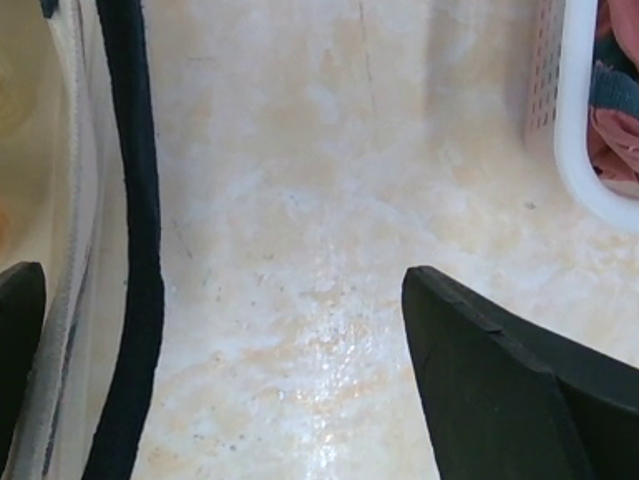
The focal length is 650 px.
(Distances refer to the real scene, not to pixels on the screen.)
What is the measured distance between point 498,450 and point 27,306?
0.307ft

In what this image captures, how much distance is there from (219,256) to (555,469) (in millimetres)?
286

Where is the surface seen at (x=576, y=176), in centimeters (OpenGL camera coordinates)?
(10.7, 2.7, -28.6)

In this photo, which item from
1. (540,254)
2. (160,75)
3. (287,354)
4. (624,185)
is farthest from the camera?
(540,254)

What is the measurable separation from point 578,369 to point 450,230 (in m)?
0.297

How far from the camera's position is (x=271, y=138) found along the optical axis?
14.29 inches

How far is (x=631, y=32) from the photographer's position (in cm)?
29.4

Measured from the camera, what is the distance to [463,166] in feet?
1.269

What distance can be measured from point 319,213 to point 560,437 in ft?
0.948

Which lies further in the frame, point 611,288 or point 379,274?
point 611,288

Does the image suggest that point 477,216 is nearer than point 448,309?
No

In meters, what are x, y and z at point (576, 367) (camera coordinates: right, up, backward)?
(0.034, -0.017, -0.094)

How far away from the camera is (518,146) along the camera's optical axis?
15.47 inches

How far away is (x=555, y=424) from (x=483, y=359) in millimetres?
22

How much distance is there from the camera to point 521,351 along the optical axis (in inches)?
3.93

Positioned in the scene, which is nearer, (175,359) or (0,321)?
(0,321)

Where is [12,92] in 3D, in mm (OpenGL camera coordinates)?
(-153, 73, -304)

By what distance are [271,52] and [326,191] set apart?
3.33 inches

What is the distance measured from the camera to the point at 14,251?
0.333m

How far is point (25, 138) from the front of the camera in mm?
332

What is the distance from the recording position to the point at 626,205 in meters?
0.293

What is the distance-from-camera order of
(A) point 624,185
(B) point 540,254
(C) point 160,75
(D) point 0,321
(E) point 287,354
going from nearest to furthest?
(D) point 0,321 → (A) point 624,185 → (C) point 160,75 → (E) point 287,354 → (B) point 540,254

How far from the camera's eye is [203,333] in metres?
0.361
